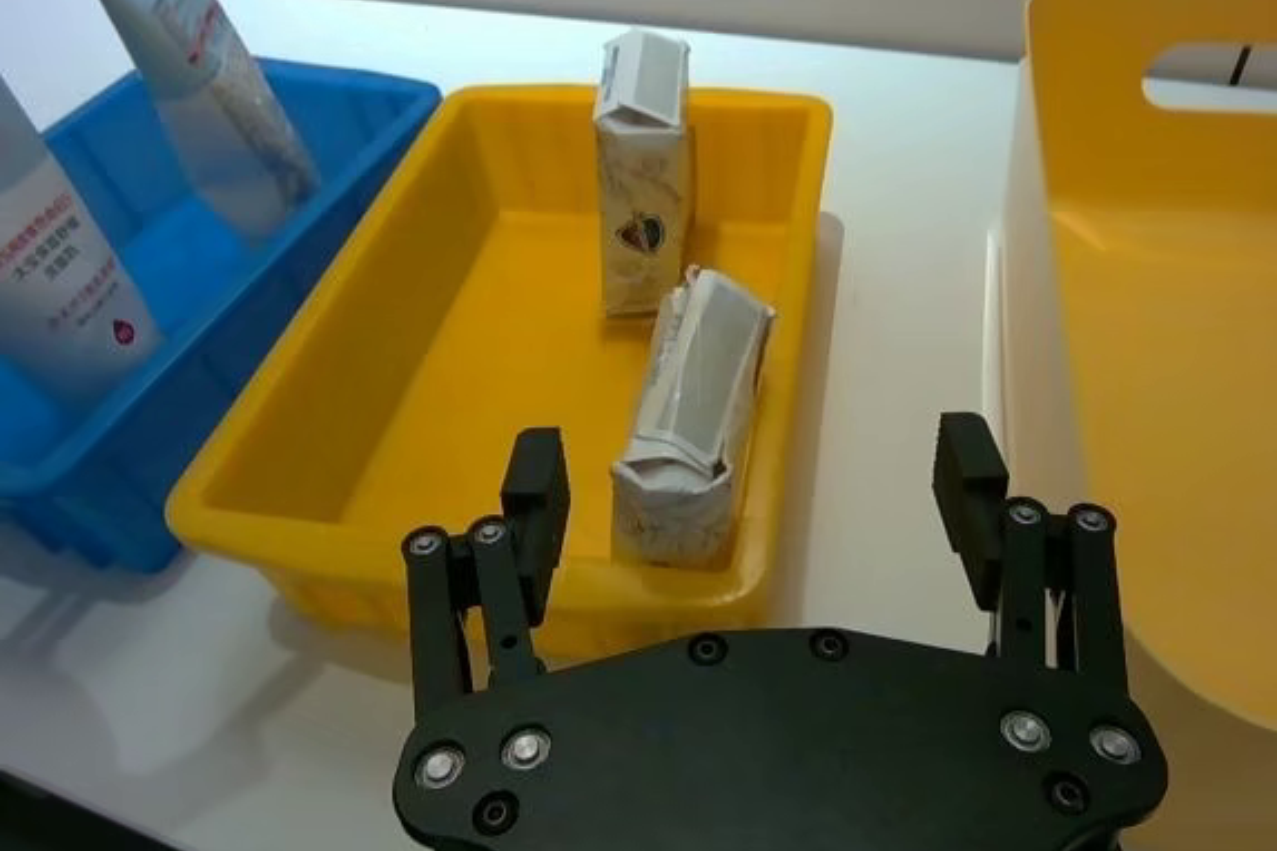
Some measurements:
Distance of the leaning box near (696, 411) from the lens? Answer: Around 0.197 metres.
